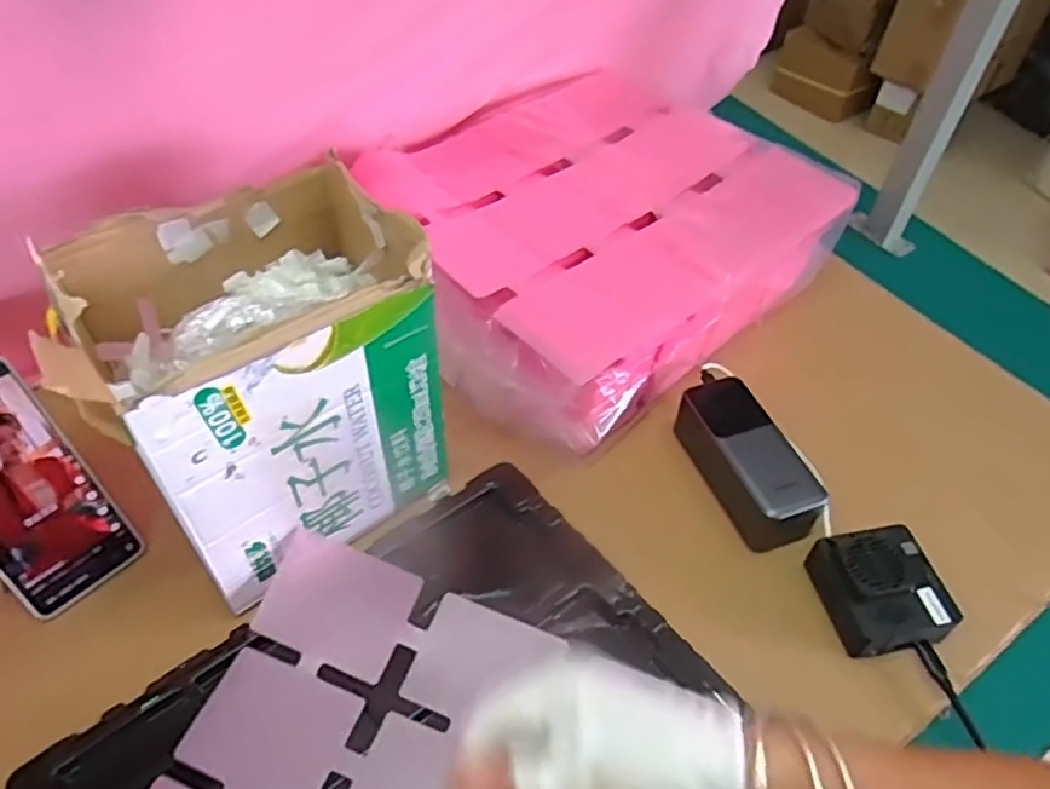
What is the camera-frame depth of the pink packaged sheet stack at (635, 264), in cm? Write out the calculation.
Opposite edges: (441, 372), (858, 185)
True size across the line of sight ≈ 41.3 cm
Size in the image = sqrt((858 - 441)^2 + (372 - 185)^2) = 457 px
Focal length ≈ 750 px
Distance from the camera = focal length * true size / size in the image = 750 * 41.3 / 457 = 67.8 cm
